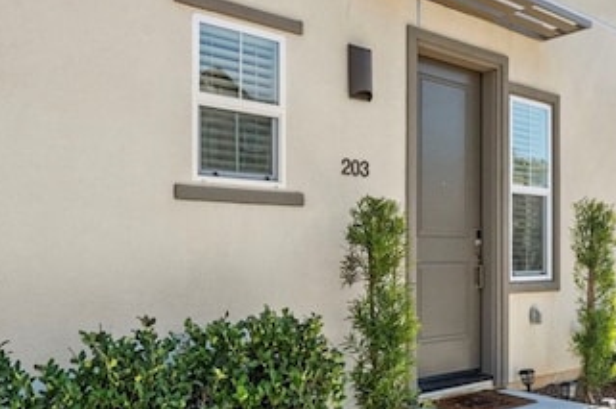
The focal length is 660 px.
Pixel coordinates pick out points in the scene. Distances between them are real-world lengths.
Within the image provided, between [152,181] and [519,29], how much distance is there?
12.5ft

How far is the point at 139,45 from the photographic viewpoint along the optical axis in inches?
159

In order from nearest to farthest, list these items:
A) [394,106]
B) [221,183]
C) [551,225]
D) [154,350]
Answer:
[154,350]
[221,183]
[394,106]
[551,225]

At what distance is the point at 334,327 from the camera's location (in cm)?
480

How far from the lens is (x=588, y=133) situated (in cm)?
688

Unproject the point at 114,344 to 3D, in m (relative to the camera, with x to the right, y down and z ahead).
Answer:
(-0.94, 0.70, 3.38)

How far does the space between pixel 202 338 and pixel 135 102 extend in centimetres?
143

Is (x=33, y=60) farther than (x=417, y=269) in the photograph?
No

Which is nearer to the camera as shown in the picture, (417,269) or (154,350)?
(154,350)

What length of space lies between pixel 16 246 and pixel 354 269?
219cm

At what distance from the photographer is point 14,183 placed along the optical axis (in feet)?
11.9

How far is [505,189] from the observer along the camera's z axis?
5919mm

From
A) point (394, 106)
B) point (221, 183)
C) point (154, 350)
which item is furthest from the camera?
point (394, 106)

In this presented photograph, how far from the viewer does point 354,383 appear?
14.4 ft

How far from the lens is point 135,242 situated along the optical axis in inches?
157

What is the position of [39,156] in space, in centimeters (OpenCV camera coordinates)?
(-140, -25, 371)

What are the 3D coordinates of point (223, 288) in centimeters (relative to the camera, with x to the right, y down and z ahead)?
(-52, 54, 429)

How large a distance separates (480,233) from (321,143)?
2.00 metres

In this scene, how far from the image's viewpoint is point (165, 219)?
13.4 ft

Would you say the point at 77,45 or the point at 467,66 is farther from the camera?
the point at 467,66

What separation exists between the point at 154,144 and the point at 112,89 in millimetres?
380

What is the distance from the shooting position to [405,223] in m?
4.80

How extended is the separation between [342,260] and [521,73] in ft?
9.24
